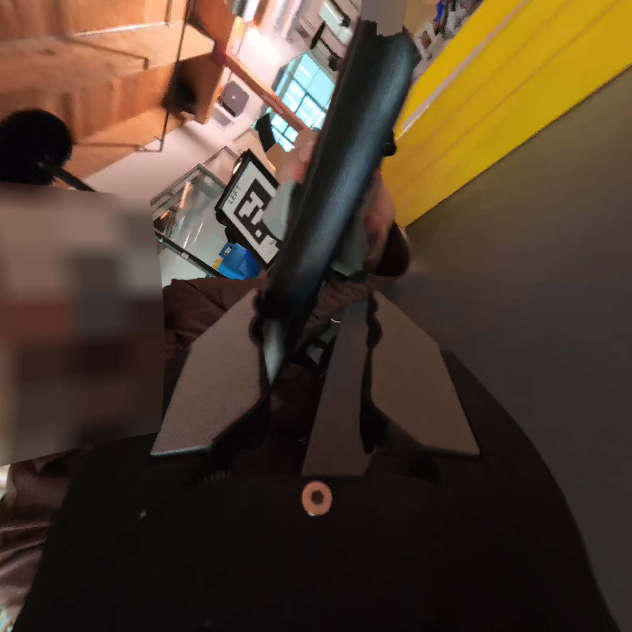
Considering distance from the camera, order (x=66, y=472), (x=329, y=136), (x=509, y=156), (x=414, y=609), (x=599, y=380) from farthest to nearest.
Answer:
(x=66, y=472) → (x=509, y=156) → (x=599, y=380) → (x=329, y=136) → (x=414, y=609)

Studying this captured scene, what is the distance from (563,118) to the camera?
25.6cm

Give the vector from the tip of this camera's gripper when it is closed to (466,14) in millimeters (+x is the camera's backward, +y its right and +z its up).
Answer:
(-848, 568, 1125)

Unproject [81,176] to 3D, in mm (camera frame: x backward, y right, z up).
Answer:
(-3477, -3075, 1832)

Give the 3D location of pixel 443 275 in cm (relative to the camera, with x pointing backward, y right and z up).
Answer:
(-27.0, 13.0, 4.2)

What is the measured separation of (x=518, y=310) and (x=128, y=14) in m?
5.030

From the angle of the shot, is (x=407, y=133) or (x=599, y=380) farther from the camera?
(x=407, y=133)

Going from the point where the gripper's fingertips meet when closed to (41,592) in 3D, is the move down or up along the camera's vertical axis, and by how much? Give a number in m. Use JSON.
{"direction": "down", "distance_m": 0.058}

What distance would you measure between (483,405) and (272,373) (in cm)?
10.3

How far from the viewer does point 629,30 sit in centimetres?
20.9

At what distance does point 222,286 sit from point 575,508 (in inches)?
18.81

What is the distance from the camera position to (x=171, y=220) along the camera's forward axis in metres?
4.494

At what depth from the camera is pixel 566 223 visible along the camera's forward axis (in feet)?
0.629

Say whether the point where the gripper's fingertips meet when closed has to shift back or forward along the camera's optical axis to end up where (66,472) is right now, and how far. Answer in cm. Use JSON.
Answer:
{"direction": "forward", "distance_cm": 15.9}

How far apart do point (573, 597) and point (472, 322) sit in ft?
0.627

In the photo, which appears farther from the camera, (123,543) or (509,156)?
(509,156)

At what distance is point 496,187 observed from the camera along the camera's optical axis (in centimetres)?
28.1

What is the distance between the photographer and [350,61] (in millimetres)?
93

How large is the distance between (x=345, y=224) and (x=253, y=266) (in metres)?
2.110

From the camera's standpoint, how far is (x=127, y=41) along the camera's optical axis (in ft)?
10.106

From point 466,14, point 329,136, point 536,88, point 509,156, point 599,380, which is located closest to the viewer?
point 329,136

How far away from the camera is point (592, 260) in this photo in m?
0.163

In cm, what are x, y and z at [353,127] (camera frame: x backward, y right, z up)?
(-9.8, 1.4, 7.0)

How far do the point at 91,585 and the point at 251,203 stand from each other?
0.960 metres

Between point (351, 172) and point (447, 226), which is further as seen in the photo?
point (447, 226)

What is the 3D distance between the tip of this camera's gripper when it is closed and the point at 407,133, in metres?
0.259

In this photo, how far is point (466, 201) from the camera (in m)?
0.310
